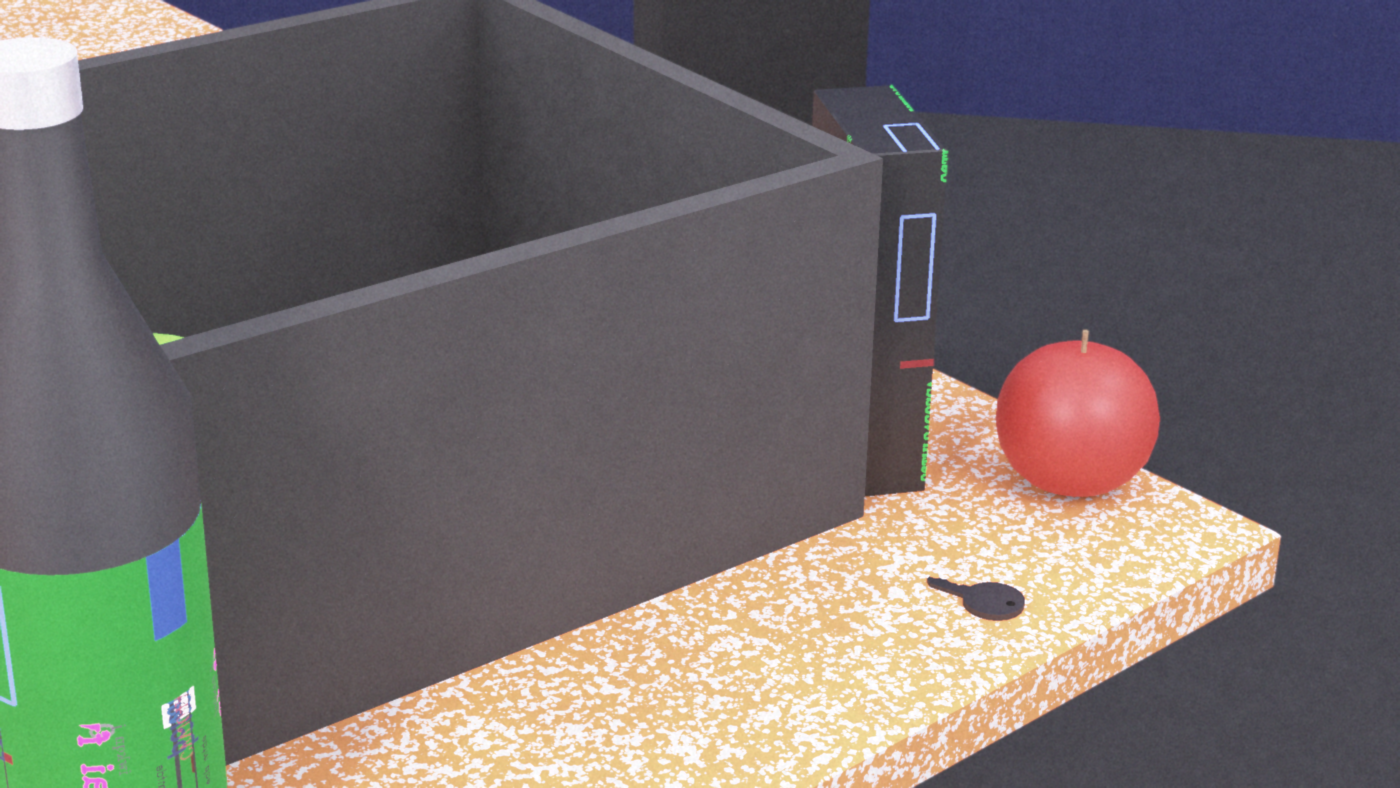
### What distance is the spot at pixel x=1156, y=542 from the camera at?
1036 mm

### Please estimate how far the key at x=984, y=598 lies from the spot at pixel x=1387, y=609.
1537 mm

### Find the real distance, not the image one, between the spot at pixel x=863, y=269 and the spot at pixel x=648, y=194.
145 mm

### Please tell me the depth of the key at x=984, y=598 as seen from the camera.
987 mm

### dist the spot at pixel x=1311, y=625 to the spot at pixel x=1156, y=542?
1412 mm

